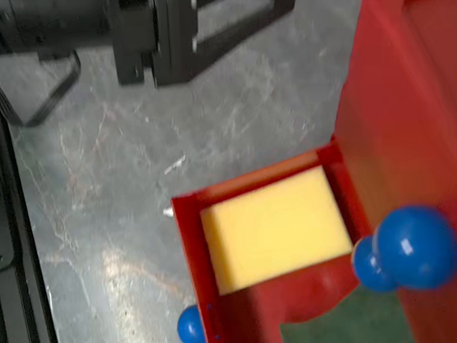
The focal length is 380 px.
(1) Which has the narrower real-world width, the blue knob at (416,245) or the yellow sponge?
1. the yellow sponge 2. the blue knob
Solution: 2.
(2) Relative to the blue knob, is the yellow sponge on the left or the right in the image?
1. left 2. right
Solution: 1.
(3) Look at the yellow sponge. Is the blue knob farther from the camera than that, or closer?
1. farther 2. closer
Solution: 2.
